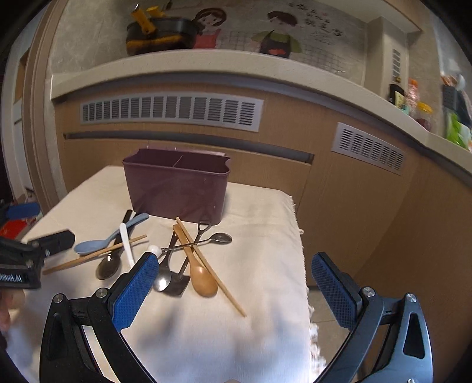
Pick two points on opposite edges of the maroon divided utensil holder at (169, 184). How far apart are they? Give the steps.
Real span ≈ 12.8 cm
Edges: (168, 218), (178, 149)
Span in pixels = sqrt((178 - 168)^2 + (218 - 149)^2) = 70 px
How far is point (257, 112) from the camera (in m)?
0.379
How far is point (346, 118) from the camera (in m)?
0.354
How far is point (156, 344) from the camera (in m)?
0.132
